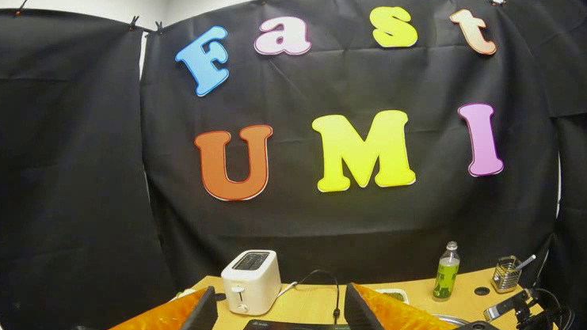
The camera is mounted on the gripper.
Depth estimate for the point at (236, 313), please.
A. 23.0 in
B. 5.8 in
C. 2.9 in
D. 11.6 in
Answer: A
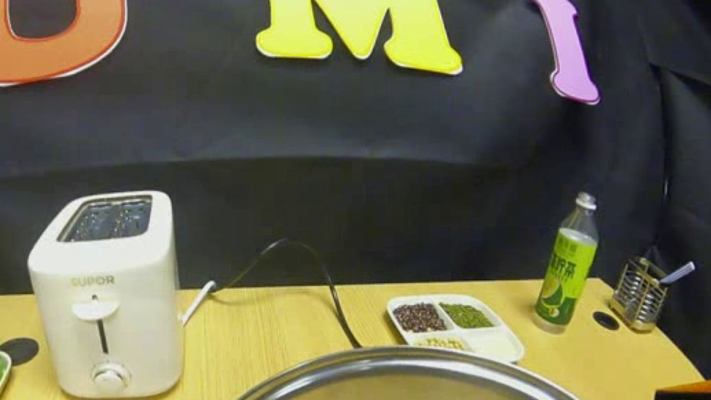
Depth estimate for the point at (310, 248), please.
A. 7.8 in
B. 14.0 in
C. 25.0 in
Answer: C
